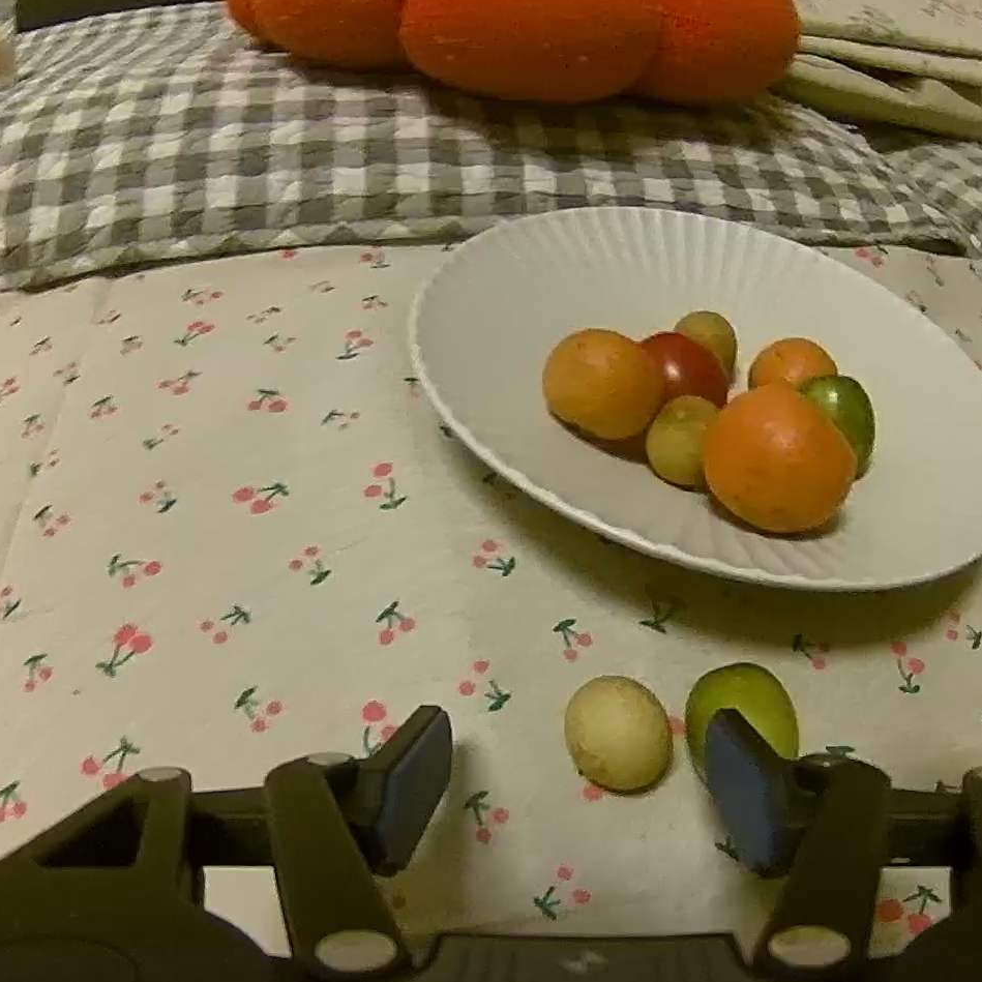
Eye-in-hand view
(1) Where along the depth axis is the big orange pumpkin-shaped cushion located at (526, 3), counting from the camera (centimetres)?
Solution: 29.4 cm
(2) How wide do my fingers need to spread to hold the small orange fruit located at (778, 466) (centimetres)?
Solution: 4.2 cm
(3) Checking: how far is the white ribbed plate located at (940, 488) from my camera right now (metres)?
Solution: 0.234 m
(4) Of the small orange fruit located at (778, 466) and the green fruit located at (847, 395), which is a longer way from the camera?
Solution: the green fruit
